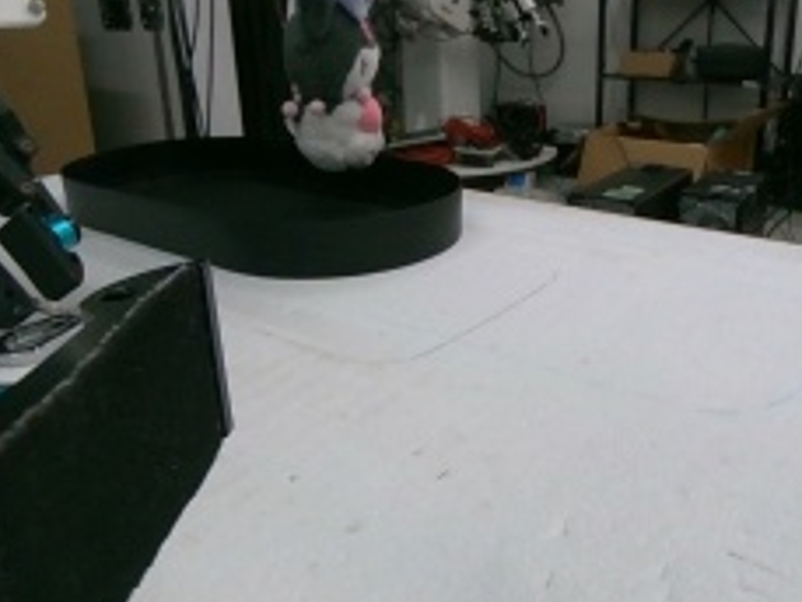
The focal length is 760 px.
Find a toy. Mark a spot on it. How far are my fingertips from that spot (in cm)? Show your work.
Where the fingertips would meet: at (564, 302), depth ~ 11.2 cm
Toy: at (330, 50), depth ~ 46.0 cm
Forward = object depth - fingertip depth = 46.0 - 11.2 = 34.8 cm
Right of the fingertips ~ -11.4 cm
Down from the fingertips ~ -13.2 cm
Straight-line distance = sqrt(forward**2 + right**2 + down**2) = sqrt(34.8**2 + (-11.4)**2 + (-13.2)**2) = 38.9 cm
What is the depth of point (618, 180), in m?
1.839
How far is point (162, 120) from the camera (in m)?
2.133
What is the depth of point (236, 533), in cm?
20.3
